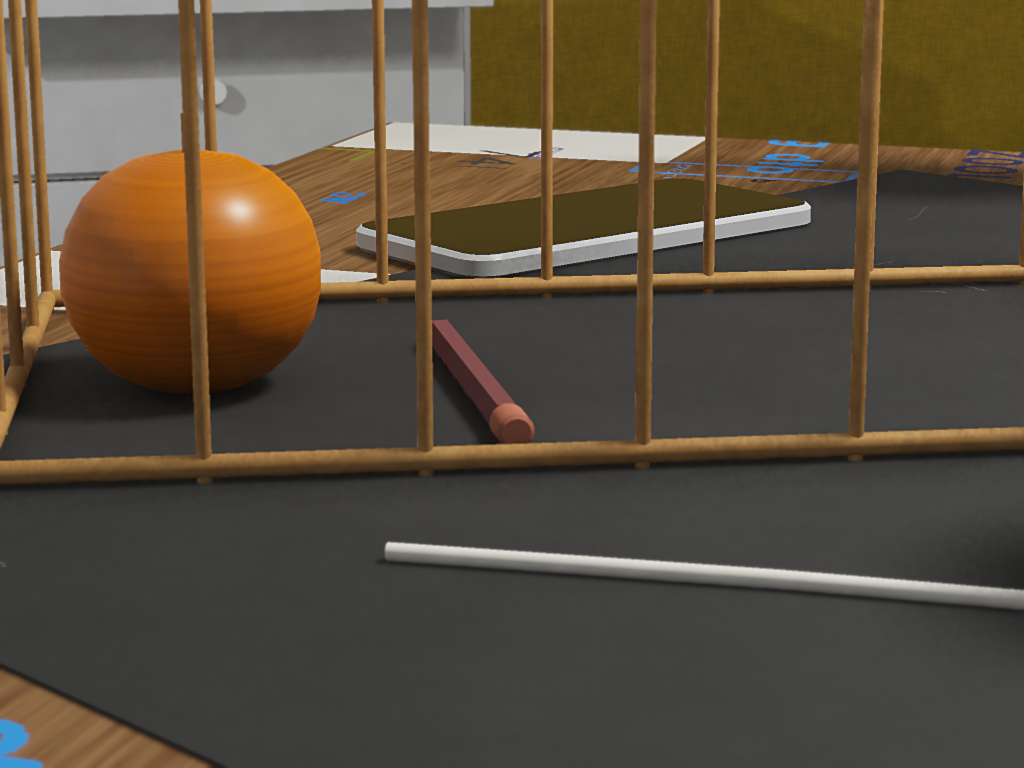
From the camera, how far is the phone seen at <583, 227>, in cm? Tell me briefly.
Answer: Depth: 77.3 cm.
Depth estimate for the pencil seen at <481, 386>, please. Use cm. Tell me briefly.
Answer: About 57.1 cm.
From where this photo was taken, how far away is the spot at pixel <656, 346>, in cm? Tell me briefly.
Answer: The camera is 64.5 cm from the spot at pixel <656, 346>.
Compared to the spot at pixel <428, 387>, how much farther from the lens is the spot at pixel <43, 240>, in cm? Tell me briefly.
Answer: Depth difference is 16.3 cm.
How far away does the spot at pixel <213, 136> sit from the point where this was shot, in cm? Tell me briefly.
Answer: That's 68.2 cm.
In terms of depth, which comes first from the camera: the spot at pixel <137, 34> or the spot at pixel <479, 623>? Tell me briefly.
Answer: The spot at pixel <479, 623> is nearer the lens.
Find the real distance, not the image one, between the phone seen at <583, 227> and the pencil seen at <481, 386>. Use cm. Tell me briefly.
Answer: approx 21.1 cm
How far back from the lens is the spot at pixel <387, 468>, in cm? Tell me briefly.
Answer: Approximately 52.4 cm.
